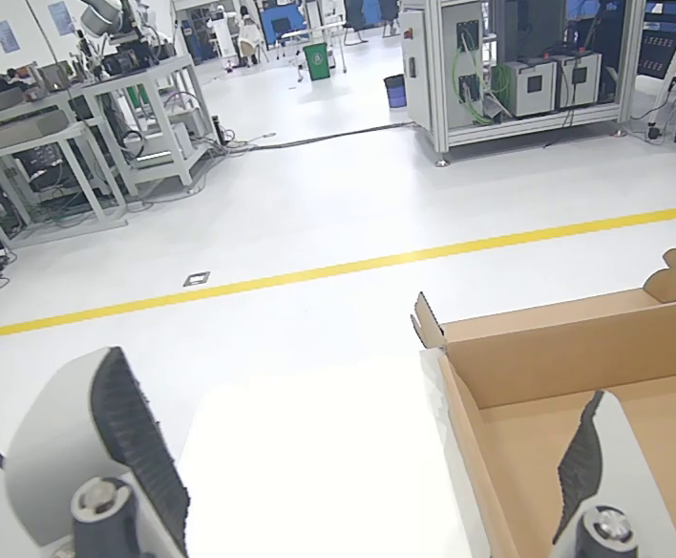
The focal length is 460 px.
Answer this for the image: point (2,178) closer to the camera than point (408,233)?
No.
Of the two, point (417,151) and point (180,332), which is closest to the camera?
Point (180,332) is nearer the lens.
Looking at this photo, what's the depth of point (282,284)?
I'd estimate 7.0 ft.
